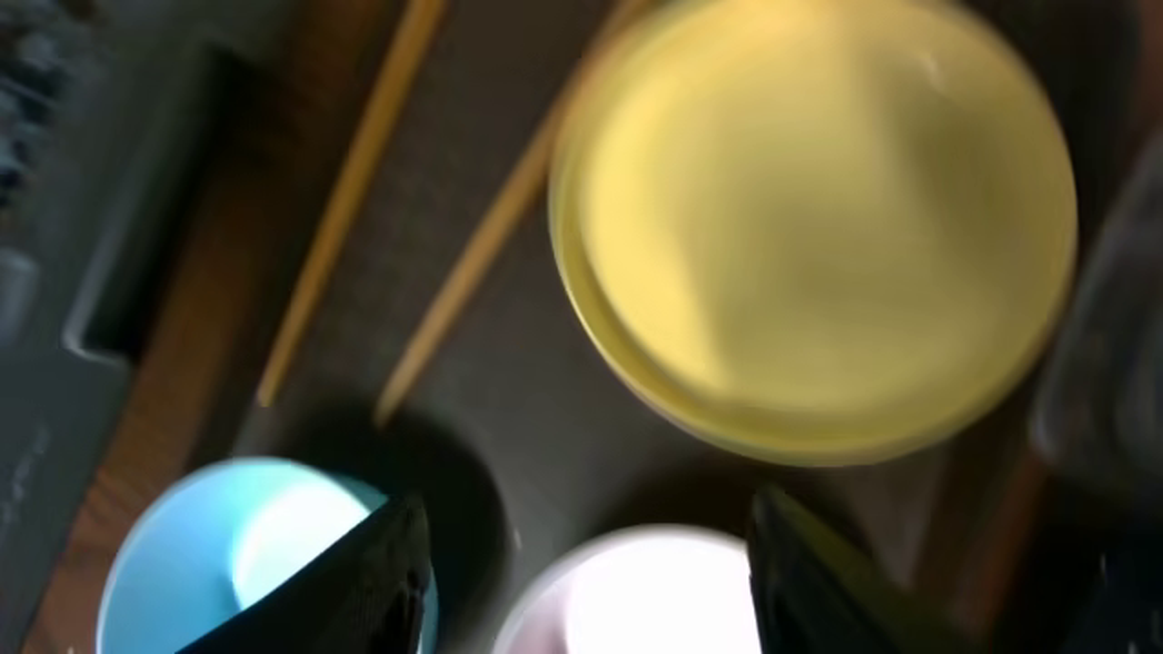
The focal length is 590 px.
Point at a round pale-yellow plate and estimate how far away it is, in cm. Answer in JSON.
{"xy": [818, 229], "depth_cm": 23.2}
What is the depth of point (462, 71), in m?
0.27
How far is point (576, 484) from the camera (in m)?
0.23
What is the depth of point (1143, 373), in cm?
20.6
